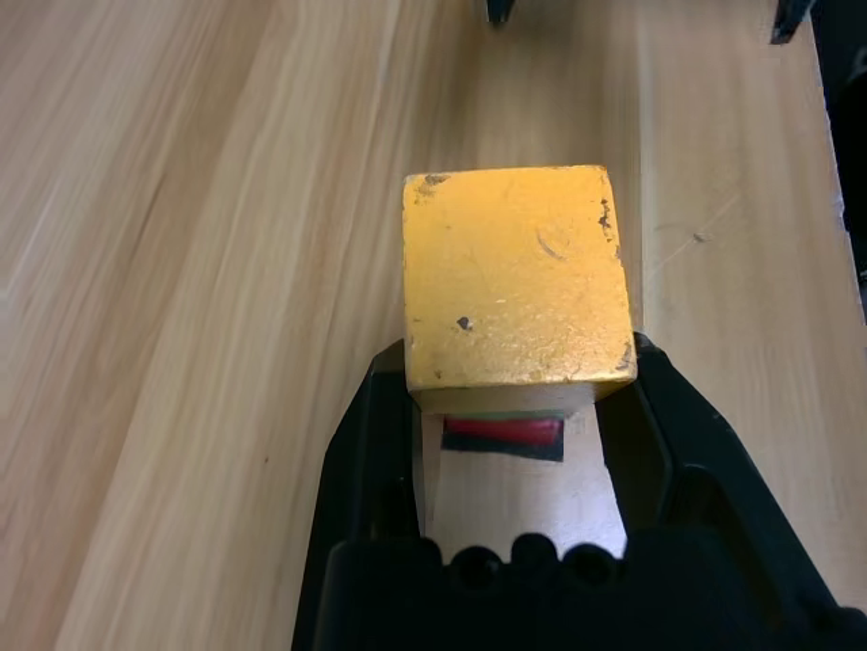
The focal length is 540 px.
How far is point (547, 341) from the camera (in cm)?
9.5
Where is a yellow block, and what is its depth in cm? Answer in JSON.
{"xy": [518, 285], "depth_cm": 9.8}
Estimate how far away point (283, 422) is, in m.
0.225
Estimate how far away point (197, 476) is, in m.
0.218
